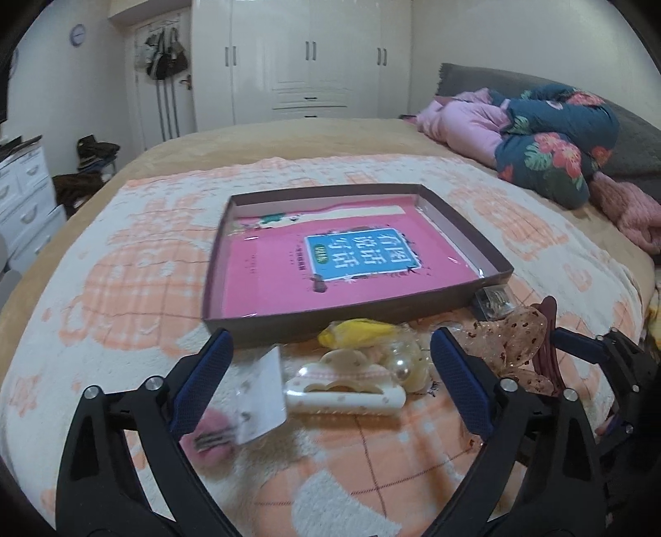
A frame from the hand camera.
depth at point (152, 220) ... 35.2 cm
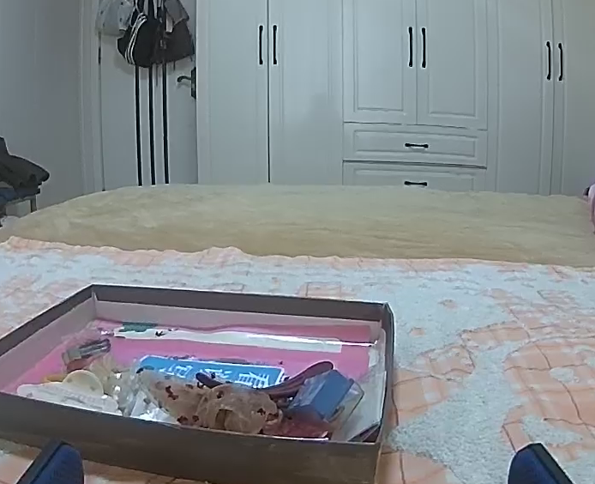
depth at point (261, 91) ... 278.8 cm
